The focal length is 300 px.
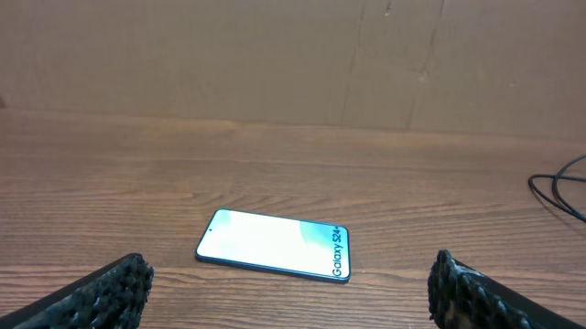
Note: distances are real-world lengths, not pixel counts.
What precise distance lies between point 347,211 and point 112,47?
511 mm

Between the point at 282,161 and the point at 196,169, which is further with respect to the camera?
the point at 282,161

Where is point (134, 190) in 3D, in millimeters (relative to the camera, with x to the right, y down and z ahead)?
(-211, 34, 391)

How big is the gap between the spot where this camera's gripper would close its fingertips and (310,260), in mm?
219

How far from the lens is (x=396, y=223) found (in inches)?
14.81

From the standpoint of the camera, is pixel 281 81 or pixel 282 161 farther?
pixel 281 81

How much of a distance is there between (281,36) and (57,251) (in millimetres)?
462

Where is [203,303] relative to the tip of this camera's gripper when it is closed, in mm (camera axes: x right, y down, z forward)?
(-79, 90, 167)

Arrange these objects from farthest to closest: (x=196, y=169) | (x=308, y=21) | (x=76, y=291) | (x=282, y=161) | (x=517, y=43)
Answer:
(x=517, y=43) > (x=308, y=21) > (x=282, y=161) > (x=196, y=169) > (x=76, y=291)

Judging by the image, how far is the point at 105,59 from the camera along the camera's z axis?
0.55m

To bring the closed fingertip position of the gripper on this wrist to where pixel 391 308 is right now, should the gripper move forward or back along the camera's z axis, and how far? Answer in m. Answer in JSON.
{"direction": "forward", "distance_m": 0.178}

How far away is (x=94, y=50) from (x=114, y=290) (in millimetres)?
611

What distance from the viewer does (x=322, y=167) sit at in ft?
1.58

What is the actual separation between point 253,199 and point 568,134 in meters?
0.75

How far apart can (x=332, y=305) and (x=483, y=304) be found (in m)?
0.22

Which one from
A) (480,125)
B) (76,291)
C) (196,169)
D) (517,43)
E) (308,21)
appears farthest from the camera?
(480,125)

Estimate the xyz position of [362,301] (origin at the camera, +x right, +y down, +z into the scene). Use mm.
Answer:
(64, 128, 278)

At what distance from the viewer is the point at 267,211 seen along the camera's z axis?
1.239 feet

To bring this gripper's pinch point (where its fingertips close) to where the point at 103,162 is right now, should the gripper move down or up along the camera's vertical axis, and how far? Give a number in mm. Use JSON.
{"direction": "up", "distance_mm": 38}

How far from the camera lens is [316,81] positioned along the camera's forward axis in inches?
23.21

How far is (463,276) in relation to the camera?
0.08m

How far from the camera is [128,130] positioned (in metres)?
0.54

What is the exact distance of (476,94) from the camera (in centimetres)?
61.8

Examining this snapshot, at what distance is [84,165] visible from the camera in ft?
1.42

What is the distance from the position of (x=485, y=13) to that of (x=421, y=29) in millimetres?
118

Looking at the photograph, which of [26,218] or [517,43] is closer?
[26,218]

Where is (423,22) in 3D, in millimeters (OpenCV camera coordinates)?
(239, -264, 545)
